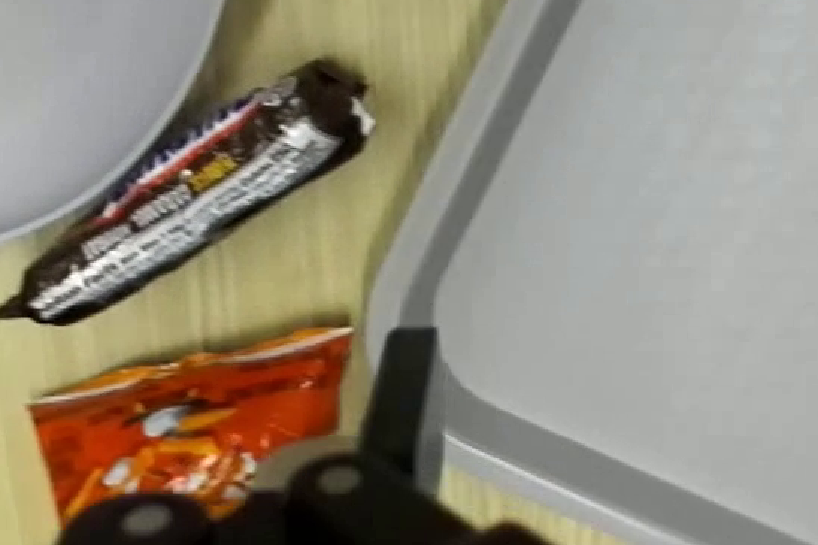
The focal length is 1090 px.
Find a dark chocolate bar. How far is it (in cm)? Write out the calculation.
Position in the image: (199, 196)
Endpoints: (150, 151), (209, 246)
Span in pixels = √((209 - 150)² + (246 - 151)²) = 112 px
Actual span ≈ 3.5 cm
Depth = focal length × actual span / span in pixels = 1090 × 3.5 / 112 = 34.1 cm
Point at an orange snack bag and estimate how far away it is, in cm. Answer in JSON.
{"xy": [199, 420], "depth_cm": 35.4}
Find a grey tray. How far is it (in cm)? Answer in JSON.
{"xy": [609, 496], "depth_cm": 38.1}
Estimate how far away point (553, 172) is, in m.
0.345
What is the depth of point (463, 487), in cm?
39.9
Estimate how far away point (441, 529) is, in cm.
10.2
